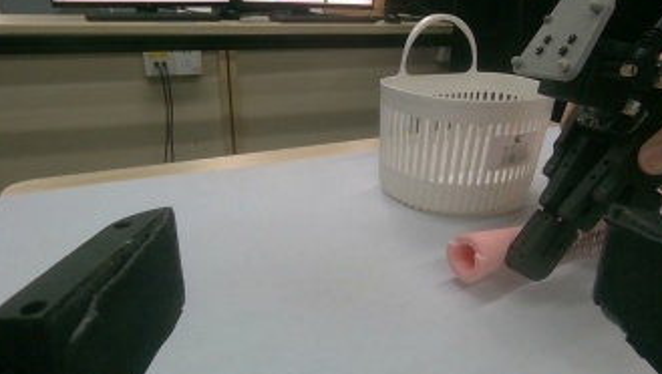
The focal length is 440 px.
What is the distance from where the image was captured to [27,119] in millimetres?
1281

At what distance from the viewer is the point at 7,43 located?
1181 mm

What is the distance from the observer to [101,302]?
6.2 centimetres

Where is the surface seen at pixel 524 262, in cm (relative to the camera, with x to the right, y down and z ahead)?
(11.4, 4.5, 25.3)

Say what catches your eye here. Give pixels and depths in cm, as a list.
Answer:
- basket (461, 145): 33.8 cm

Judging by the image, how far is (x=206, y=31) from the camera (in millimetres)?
1364

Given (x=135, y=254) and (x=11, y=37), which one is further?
(x=11, y=37)

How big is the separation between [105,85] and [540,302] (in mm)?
1382

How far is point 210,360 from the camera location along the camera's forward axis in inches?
8.65

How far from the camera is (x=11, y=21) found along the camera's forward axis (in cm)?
124.2

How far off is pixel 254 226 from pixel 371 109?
1.456 meters

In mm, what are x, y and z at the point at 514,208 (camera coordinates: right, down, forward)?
(163, 19, 382)

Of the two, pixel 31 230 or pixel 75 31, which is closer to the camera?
pixel 31 230

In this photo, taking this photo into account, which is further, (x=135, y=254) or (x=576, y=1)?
(x=576, y=1)

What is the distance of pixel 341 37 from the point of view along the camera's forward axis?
5.178 feet

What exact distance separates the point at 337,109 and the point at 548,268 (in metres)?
1.481

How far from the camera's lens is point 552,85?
0.230 meters

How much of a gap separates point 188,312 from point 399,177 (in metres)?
0.205
